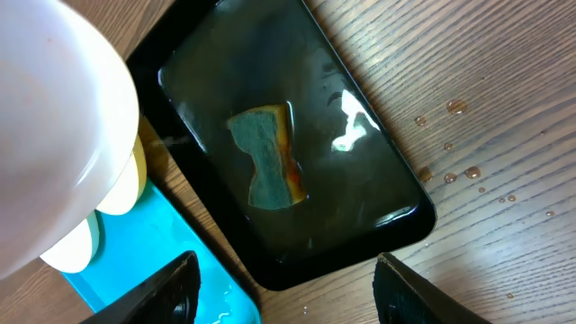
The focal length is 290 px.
- Verify: TCP axis passes within 2 centimetres of the sponge.
(a) No
(b) Yes
- a
- So is the black tray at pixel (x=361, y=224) left of the fingers, or right of them?
(a) left
(b) right
- b
- What is the depth gap between the gripper fingertips and the sponge, along the approach direction only?
(a) 8.7 centimetres
(b) 33.7 centimetres
(c) 17.2 centimetres
- c
